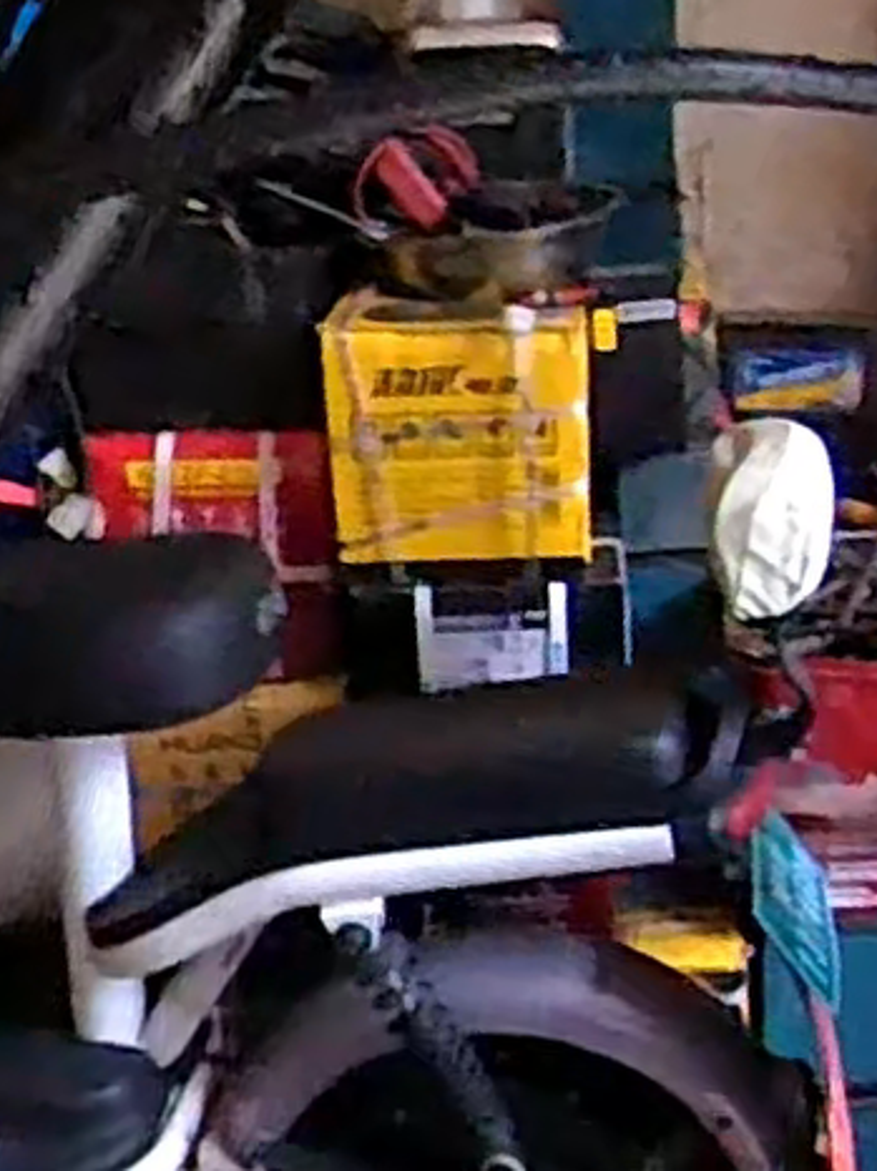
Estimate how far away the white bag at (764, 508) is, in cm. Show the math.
Edge pixels: (774, 416), (770, 619)
Actual size ≈ 12.5 cm
Apparent size = √((774 − 770)² + (619 − 416)²) = 203 px
Focal length ≈ 1580 px
Distance from the camera = focal length × actual size ÷ apparent size = 1580 × 12.5 ÷ 203 = 97.3 cm
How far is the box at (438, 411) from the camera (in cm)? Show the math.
Edge pixels: (455, 305), (454, 562)
Actual size ≈ 20.1 cm
Apparent size = √((455 − 454)² + (562 − 305)²) = 257 px
Distance from the camera = focal length × actual size ÷ apparent size = 1580 × 20.1 ÷ 257 = 123.6 cm
